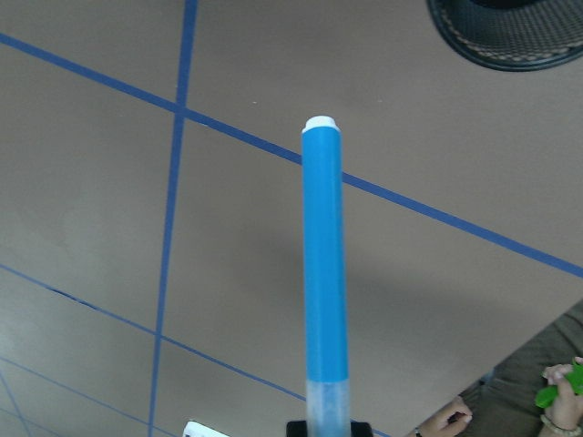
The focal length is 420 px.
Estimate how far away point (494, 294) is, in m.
0.389
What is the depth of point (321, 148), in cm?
14.8
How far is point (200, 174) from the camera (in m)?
0.406
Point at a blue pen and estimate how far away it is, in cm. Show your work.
Location: (329, 395)
Edge pixels: (304, 276), (344, 276)
Size in pixels = 344 - 304 = 40 px
True size ≈ 1.4 cm
Distance = focal length · true size / size in pixels = 420 · 1.4 / 40 = 14.7 cm
